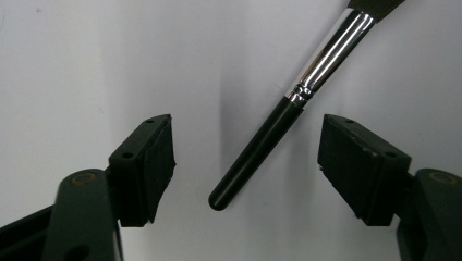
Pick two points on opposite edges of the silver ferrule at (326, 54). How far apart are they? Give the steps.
Real span ≈ 1.2 cm
Opposite edges: (318, 48), (338, 65)
Span in pixels = √((338 - 318)² + (65 - 48)²) = 26 px
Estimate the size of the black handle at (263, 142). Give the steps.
Real span ≈ 7.1 cm
Opposite edges: (212, 208), (293, 104)
Span in pixels = √((293 - 212)² + (208 - 104)²) = 132 px
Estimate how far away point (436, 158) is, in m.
0.113
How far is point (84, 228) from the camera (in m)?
0.051
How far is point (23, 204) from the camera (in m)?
0.167
